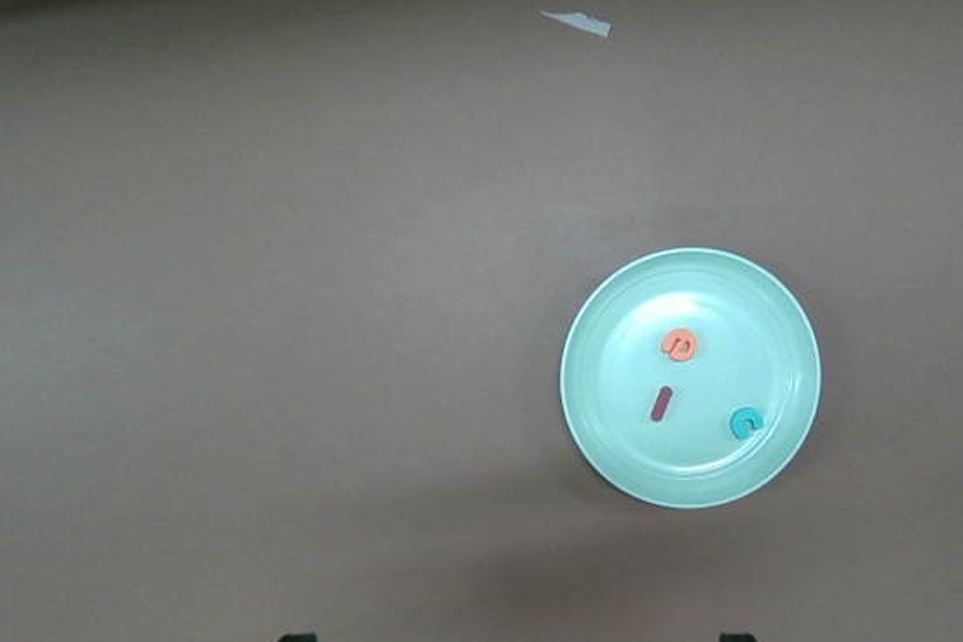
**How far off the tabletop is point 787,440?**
0.019 m

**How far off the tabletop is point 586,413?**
0.015 m

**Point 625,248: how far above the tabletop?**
0.000 m

